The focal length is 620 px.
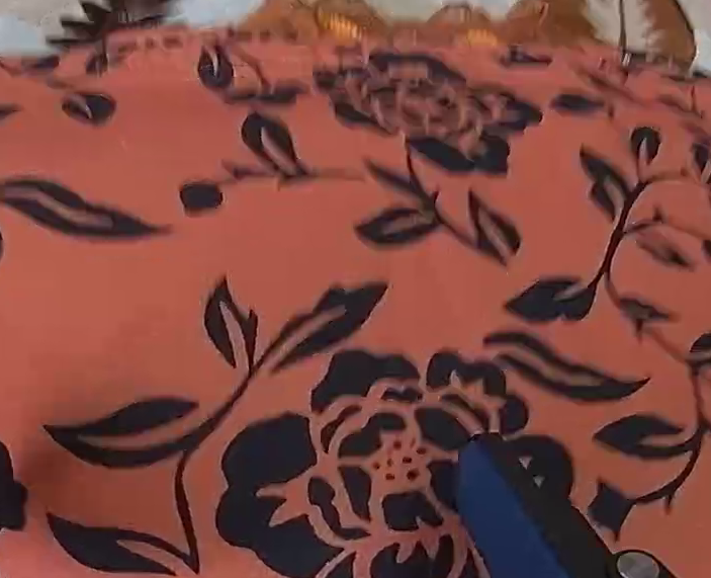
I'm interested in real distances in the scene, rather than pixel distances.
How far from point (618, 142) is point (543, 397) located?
0.380 ft

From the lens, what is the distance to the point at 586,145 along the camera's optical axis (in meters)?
0.208

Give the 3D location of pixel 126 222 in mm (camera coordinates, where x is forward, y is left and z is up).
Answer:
(152, 59, 17)

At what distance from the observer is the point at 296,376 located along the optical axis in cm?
13.9

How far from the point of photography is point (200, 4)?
0.893ft

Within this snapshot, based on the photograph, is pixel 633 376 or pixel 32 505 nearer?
pixel 32 505

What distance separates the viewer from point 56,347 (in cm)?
13.0

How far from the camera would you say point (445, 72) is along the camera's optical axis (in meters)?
0.226

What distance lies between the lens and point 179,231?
0.154m

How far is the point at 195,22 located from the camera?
0.262 meters

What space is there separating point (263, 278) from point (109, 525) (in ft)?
0.226

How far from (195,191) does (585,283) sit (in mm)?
113

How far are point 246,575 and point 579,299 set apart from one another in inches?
4.48

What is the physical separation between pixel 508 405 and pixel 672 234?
9.8 centimetres

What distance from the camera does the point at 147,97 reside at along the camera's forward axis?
0.190m

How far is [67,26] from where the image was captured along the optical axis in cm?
25.0

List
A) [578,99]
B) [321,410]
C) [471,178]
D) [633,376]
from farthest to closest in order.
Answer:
[578,99] > [471,178] > [633,376] > [321,410]

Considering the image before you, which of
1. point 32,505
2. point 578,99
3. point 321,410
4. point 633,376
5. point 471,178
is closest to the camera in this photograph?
point 32,505

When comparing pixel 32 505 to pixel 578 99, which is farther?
pixel 578 99

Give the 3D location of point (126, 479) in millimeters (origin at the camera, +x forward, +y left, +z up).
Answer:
(118, 46, -40)

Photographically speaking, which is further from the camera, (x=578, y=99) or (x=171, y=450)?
(x=578, y=99)

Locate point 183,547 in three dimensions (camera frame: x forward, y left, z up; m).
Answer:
(0.113, 0.032, -0.052)

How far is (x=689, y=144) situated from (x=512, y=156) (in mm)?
92
